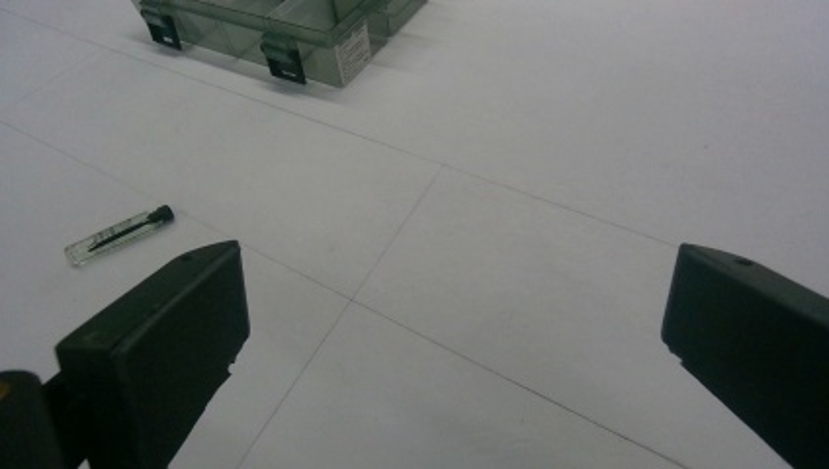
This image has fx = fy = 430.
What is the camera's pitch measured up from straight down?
34 degrees.

